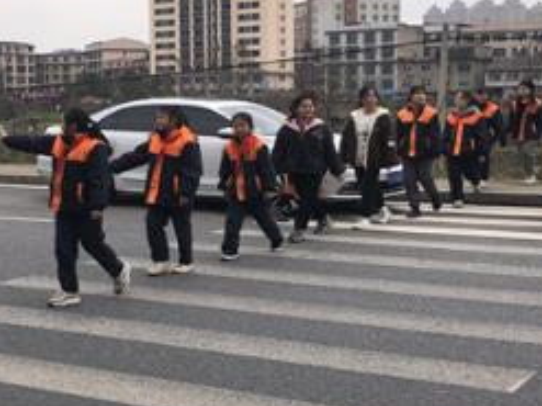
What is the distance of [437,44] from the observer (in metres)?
16.5

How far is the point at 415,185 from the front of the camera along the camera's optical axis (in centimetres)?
1298

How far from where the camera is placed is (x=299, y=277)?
880 cm

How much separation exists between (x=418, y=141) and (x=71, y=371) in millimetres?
7674

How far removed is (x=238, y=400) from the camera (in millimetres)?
5311

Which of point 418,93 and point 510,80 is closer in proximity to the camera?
point 418,93

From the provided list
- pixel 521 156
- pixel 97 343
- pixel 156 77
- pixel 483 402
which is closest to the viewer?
pixel 483 402

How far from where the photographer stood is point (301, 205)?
36.7 feet

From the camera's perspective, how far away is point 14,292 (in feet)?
26.5

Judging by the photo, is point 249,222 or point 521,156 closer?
point 249,222

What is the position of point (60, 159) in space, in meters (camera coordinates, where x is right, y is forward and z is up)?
(-1.62, 7.69, 0.34)

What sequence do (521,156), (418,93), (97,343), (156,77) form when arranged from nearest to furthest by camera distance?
(97,343) → (418,93) → (521,156) → (156,77)

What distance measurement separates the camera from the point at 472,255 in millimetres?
9863

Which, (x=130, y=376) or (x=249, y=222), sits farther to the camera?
(x=249, y=222)

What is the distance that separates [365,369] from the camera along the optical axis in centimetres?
590

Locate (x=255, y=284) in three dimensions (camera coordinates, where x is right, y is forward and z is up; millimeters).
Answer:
(-134, 8526, -677)

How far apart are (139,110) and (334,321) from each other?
8.29m

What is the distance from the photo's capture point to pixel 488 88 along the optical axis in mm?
16749

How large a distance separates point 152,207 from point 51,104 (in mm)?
13828

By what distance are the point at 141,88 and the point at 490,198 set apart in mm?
8653

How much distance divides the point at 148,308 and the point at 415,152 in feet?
19.8

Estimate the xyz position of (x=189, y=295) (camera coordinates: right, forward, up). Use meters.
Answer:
(-0.65, 8.05, -0.73)

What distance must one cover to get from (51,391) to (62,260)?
232cm
